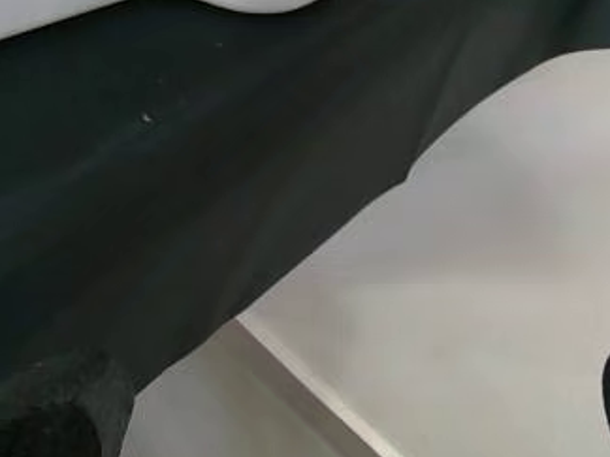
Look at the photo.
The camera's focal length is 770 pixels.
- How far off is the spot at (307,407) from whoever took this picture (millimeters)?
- The depth is 931 mm.
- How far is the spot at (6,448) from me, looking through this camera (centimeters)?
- Looks like 7.1 cm.
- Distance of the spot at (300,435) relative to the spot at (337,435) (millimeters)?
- It comes to 74 mm.
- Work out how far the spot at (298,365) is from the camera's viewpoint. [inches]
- Somewhere near 35.1 in.
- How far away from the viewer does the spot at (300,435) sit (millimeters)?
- 976 mm or so.
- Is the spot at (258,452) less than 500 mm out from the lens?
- No.
